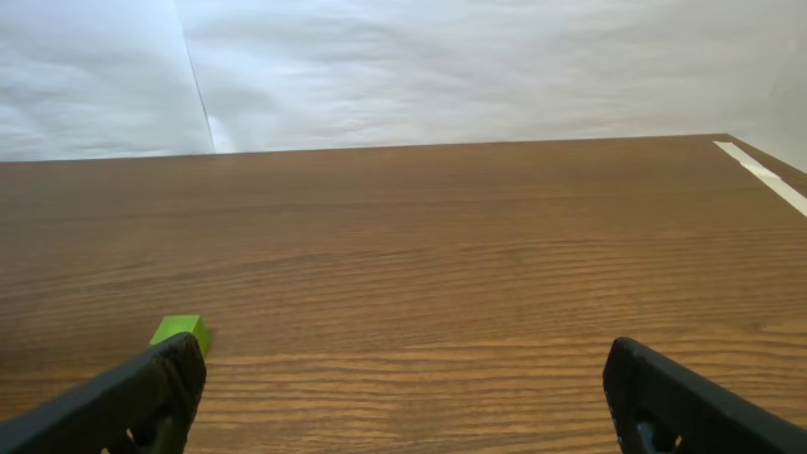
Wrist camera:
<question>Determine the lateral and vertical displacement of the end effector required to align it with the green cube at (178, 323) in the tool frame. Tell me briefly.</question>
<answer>It's 16.9 cm to the left and 13.1 cm down.</answer>
